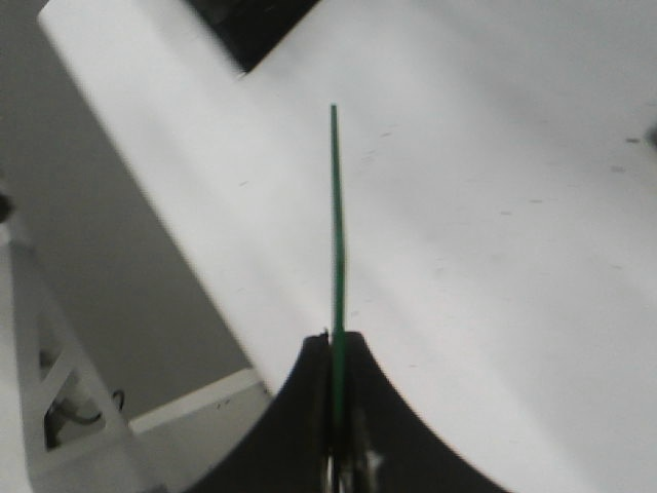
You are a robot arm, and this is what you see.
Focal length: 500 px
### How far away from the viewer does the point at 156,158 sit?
I'd say 14.3 in.

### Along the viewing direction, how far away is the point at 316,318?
Around 11.0 in.

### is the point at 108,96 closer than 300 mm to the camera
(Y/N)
N.

